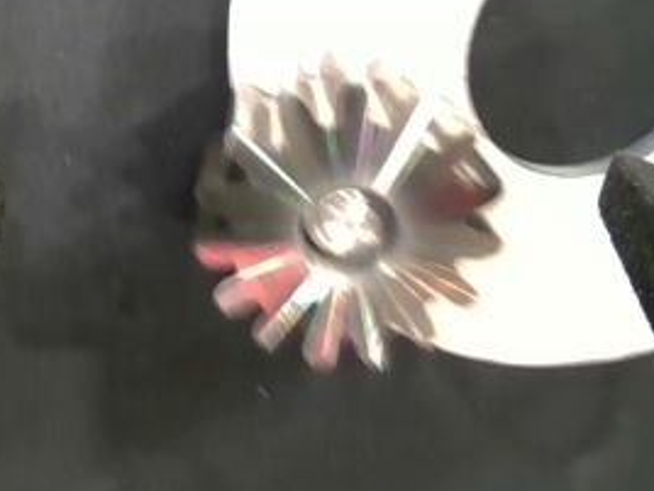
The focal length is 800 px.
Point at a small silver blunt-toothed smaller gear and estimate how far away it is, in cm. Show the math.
Location: (347, 179)
Edges: (207, 156), (456, 263)
Apparent size = sqrt((456 - 207)^2 + (263 - 156)^2) = 271 px
True size ≈ 4.7 cm
Depth = focal length * true size / apparent size = 800 * 4.7 / 271 = 13.9 cm
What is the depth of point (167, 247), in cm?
17.3
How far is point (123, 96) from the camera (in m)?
0.16
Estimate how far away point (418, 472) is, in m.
0.20
